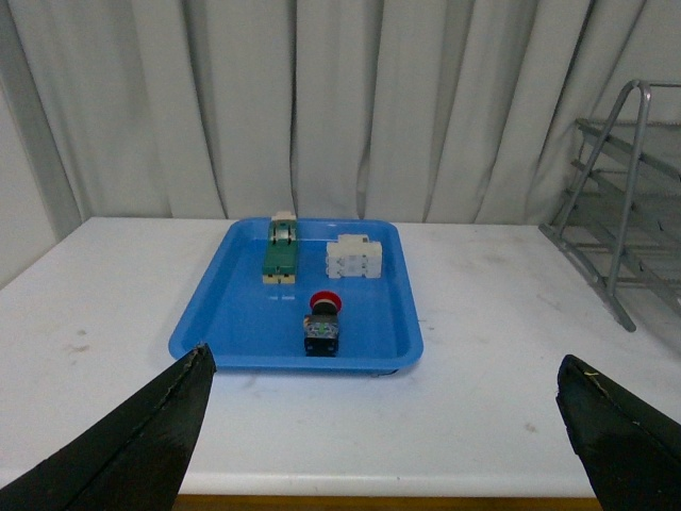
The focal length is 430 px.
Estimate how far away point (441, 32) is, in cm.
57.5
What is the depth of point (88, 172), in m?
0.690
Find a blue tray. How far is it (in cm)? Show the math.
Position in the image: (214, 320)
Edges: (196, 291), (412, 297)
Size in pixels = √((412 - 196)² + (297 - 291)²) = 216 px
Physical size ≈ 25.9 cm
Depth = focal length · physical size / size in pixels = 430 · 25.9 / 216 = 51.6 cm
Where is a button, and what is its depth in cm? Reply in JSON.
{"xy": [321, 325], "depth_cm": 46.3}
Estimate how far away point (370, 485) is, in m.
0.343
